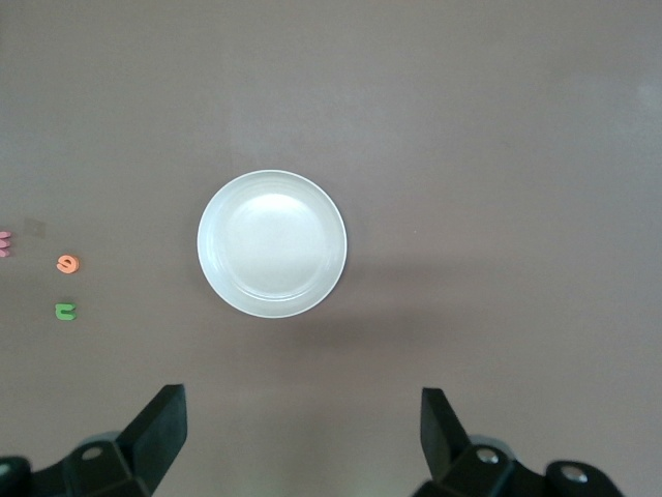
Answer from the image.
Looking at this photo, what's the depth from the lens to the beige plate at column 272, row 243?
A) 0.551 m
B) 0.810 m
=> A
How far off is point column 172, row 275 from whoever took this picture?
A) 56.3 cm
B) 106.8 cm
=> A
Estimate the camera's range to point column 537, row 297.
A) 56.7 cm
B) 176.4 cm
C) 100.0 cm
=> A
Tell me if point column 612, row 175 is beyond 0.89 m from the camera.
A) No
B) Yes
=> A
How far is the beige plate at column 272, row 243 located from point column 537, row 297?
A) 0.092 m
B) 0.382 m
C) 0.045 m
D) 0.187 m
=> B
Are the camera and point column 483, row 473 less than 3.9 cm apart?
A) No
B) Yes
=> A
